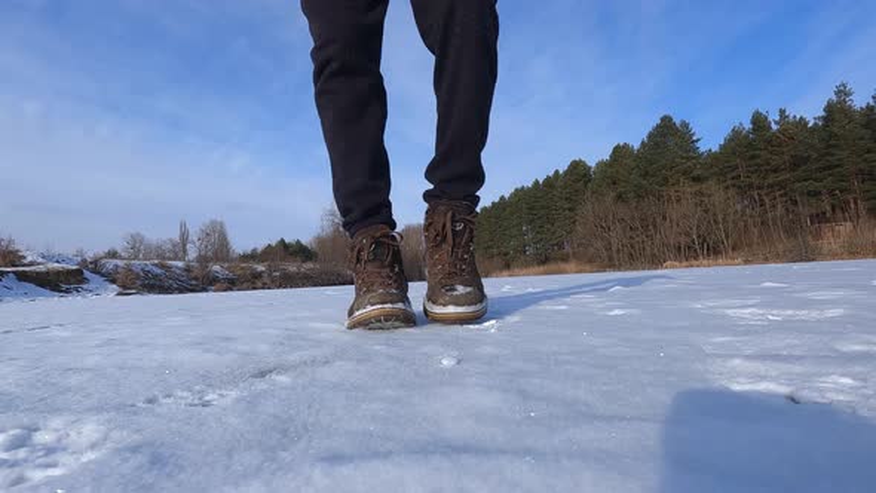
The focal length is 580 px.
Input: Q: distance between the brown leather hiking boot @ [452, 265] and the boot sole @ [383, 320]?
Output: approximately 0.169 m
Input: From where this photo was taken, how far away is the boot sole @ [383, 320]?
Output: approximately 0.913 m
Input: Find out if the brown leather hiking boot @ [452, 265] is farther than 0.61 m from the camera
(yes/no)
Output: yes
Input: Let me know whether point [370, 205] is farther from the camera than 2 m. (yes/no)
Output: no
Input: For this image, determine the depth of point [370, 216].
Output: approximately 1.032 m
Input: Point [389, 303]: less than 1.6 m from camera? (yes/no)
Output: yes
Input: Tell me how far into the scene point [379, 214] sits, measured from the camera.
Output: approximately 1.039 m
